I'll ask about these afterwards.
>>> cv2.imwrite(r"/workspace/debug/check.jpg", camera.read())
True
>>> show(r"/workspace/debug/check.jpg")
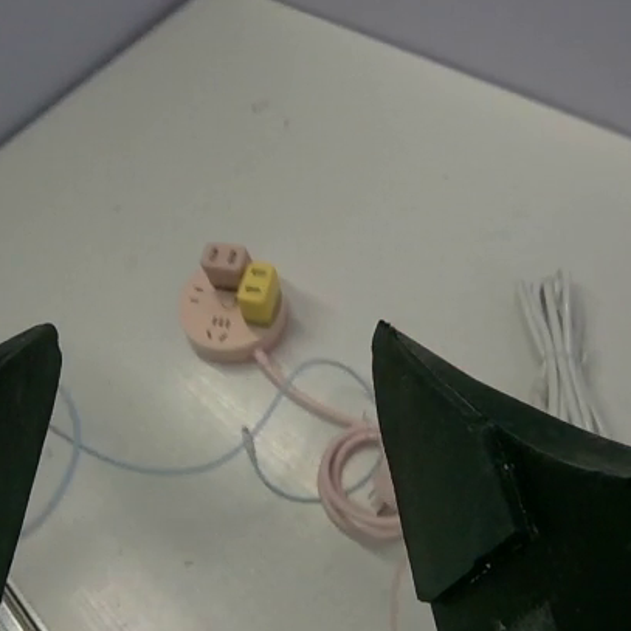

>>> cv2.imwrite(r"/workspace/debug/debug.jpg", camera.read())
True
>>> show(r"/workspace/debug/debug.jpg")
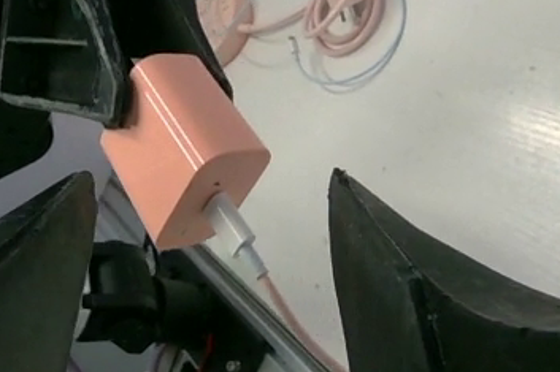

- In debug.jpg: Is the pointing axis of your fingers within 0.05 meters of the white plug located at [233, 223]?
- Yes.
